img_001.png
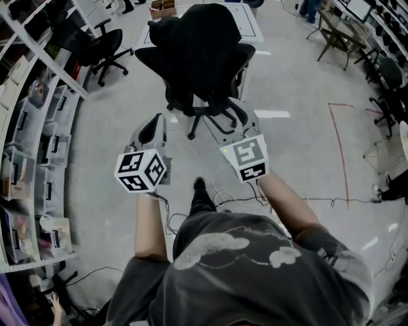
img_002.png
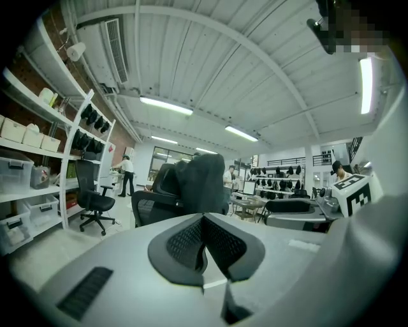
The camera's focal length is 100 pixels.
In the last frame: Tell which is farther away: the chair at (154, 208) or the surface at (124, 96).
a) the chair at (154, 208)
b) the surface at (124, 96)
b
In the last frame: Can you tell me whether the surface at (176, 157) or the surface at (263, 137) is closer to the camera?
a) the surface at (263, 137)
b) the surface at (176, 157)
a
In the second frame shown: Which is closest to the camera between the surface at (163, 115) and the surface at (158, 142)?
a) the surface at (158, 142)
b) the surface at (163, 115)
b
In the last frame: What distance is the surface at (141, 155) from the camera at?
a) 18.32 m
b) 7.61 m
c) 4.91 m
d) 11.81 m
c
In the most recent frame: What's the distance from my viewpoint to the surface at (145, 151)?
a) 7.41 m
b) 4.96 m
b
